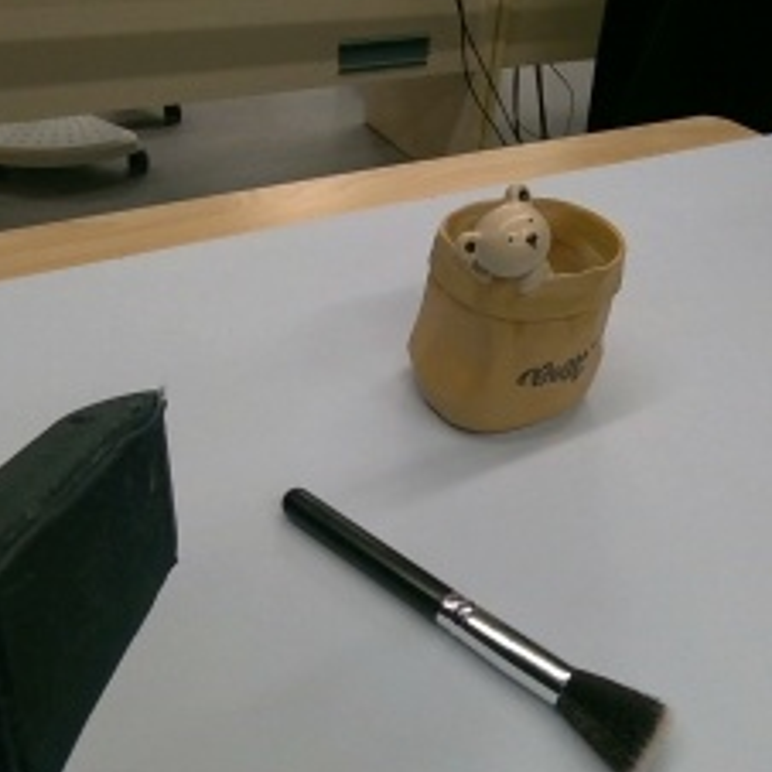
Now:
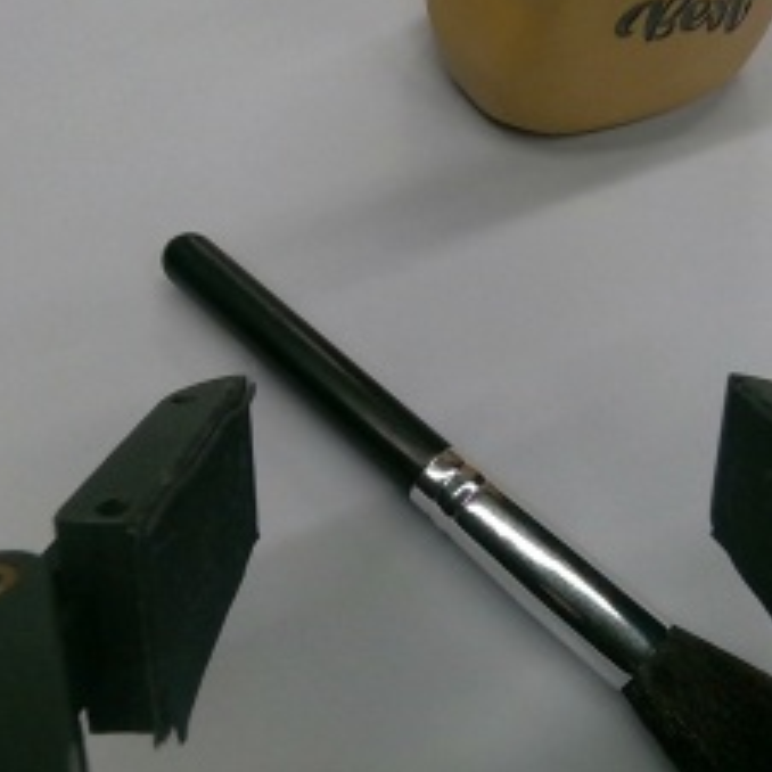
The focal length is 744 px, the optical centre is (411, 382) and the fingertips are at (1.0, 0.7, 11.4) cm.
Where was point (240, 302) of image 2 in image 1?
[330, 523]
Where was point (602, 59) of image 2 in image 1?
[511, 394]
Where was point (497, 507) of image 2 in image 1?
[482, 618]
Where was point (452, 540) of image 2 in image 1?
[459, 639]
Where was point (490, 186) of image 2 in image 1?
[456, 460]
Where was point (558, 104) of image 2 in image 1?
[489, 417]
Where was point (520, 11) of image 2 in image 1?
[468, 372]
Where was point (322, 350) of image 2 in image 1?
[381, 545]
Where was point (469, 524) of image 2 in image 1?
[469, 629]
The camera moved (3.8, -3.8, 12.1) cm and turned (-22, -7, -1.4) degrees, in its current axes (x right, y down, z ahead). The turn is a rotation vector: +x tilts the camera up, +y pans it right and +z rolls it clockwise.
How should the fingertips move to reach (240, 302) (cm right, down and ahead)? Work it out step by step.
Match in image 1: (330, 523)
Lens distortion: small
Corrected for the turn = (330, 523) rotated by (22, 7, 1.4) degrees = (422, 233)
Shift in x = 422 - 240 = 182 px
Pixels from centre = 422 - 411 = 11 px
Depth = (focal length · move right - pixels from centre · move ahead) / shift = (744 · 3.8 - 11 · 12.1) / 182 = (2827.2 - 133.1) / 182 = 2694.1 / 182 = 14.8 cm
Right of the camera = (x - centre x) · depth / focal length = (240 - 411) · 14.8 / 744 = -3.4 cm
Down from the camera = (y - centre y) · depth / focal length = (302 - 382) · 14.8 / 744 = -1.6 cm
Offset = (right, down, depth) - fingertips = (-3.4, -1.6, 14.8) - (1.0, 0.7, 11.4) = (-4.4, -2.3, 3.4) cm
Between the fingers? no
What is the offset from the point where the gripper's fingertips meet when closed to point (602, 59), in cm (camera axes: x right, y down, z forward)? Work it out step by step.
Match in image 1: (511, 394)
Lens distortion: small, but the shift is too small to rely on once the turn is undone
Estimated depth ≈ 15.6 cm
Right of the camera = (x - centre x) · depth / focal length = (602 - 411) · 15.6 / 744 = 4.0 cm
Down from the camera = (y - centre y) · depth / focal length = (59 - 382) · 15.6 / 744 = -6.8 cm
Offset = (right, down, depth) - fingertips = (4.0, -6.8, 15.6) - (1.0, 0.7, 11.4) = (3.0, -7.5, 4.2) cm
Between the fingers? no
